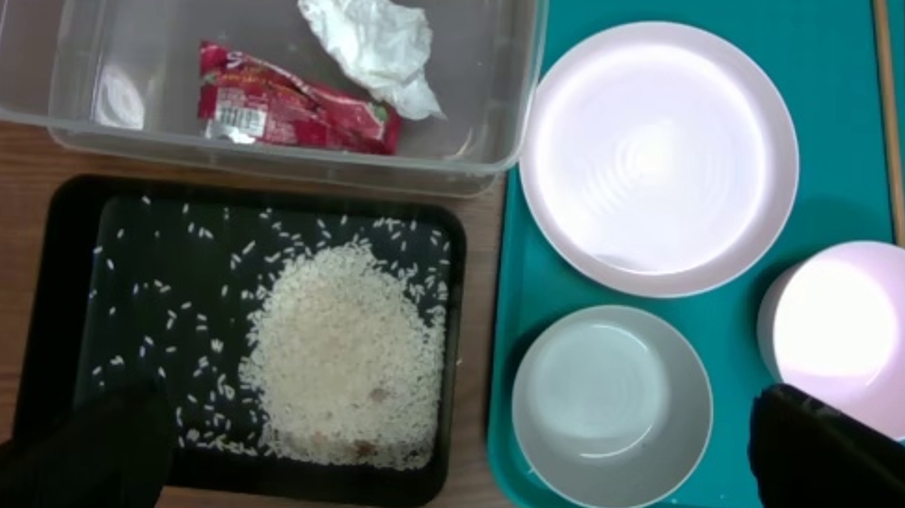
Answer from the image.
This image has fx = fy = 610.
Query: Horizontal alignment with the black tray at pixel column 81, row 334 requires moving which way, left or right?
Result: Left.
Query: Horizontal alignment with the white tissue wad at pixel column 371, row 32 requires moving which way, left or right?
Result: Left.
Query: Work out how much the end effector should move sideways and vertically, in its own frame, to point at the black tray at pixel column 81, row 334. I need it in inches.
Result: 10.3 inches to the left and 7.6 inches down.
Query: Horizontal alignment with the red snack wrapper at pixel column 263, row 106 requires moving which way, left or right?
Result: Left.
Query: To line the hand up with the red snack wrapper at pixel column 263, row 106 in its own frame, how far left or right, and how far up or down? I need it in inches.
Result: 5.2 inches to the left and 2.0 inches down.
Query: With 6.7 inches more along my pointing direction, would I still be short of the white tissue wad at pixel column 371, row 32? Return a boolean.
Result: True
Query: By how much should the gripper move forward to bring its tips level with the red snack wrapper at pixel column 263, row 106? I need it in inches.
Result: 12.1 inches.
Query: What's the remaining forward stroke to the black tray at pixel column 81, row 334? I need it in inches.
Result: 10.0 inches.
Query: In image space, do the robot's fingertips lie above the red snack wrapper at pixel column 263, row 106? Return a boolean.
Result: False.
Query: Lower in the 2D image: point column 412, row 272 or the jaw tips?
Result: The jaw tips.
